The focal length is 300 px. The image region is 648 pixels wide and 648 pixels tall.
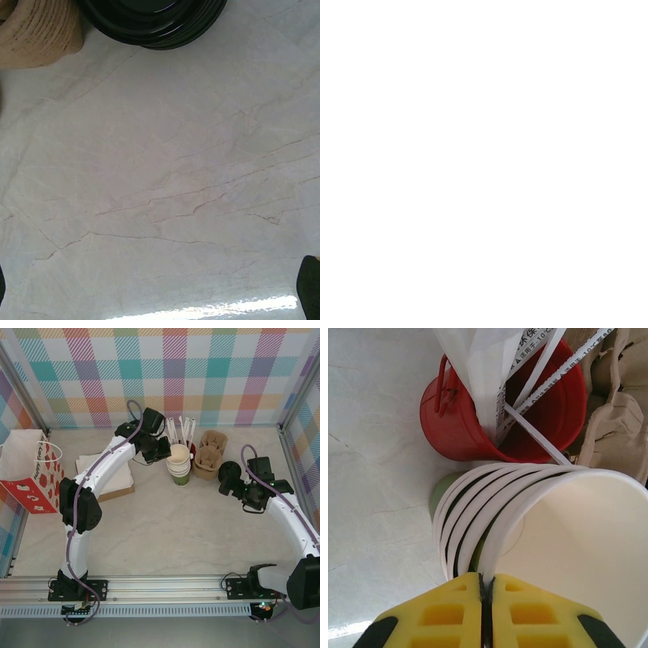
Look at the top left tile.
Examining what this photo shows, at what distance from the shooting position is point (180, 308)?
23.0 cm

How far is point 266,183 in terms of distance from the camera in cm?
20.9

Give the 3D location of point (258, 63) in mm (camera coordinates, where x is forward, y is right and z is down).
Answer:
(207, 67, -66)

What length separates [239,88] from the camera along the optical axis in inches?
8.32

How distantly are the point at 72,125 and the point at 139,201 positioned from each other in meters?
0.086

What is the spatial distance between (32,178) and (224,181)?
6.58 inches

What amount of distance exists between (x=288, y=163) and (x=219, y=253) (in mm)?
80

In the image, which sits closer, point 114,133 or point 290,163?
point 290,163

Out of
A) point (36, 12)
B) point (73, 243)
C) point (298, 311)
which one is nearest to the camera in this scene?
point (36, 12)

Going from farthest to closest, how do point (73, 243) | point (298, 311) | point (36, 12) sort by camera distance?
point (73, 243) → point (298, 311) → point (36, 12)

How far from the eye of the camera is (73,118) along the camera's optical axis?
9.83 inches

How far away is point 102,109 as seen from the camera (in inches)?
9.51

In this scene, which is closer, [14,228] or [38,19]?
[38,19]

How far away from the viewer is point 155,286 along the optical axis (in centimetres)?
23.5

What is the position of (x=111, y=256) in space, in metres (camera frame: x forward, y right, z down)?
(0.245, -0.040, 0.080)

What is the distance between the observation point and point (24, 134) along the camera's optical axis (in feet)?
0.869

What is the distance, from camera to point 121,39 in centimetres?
18.1

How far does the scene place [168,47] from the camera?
20.8 centimetres

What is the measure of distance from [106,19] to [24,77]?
12.3 centimetres

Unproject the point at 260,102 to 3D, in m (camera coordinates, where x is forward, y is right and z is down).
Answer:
(0.208, 0.069, -0.039)

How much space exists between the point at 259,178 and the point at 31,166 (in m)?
0.191

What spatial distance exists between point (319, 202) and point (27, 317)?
0.267m

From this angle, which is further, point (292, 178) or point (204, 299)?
point (204, 299)
